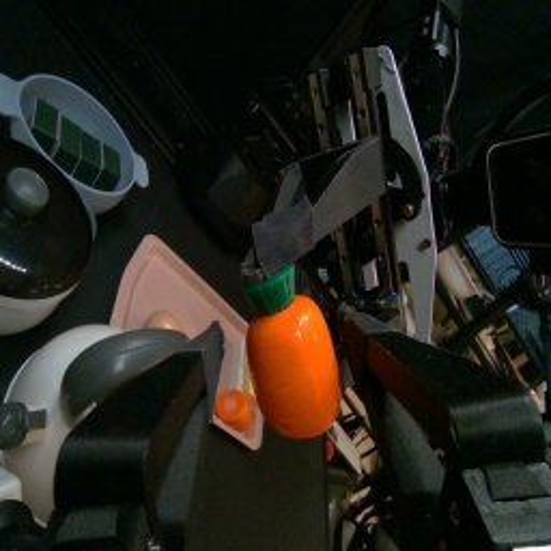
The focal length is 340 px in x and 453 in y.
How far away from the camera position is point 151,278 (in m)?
0.394

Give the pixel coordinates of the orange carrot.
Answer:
[293, 371]

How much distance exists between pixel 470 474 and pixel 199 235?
1.530 ft

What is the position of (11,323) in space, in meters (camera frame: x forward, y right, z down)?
(0.234, -0.185, 0.024)

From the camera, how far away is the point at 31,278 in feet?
0.726

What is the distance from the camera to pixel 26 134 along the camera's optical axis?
0.277 m

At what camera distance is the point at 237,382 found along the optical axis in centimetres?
41.4

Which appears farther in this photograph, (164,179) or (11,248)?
(164,179)

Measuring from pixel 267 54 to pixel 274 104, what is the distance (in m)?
0.078

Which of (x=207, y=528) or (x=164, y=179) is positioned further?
(x=164, y=179)

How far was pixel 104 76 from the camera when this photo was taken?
0.470 meters

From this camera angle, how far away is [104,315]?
0.327 metres

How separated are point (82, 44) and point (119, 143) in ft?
0.600

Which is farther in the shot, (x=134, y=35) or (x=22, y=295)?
(x=134, y=35)

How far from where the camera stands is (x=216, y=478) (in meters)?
0.352

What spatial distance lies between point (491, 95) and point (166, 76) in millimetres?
602

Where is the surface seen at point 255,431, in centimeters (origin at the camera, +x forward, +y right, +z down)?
(41.4, -2.6, 14.1)

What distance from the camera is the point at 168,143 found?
52.2 centimetres
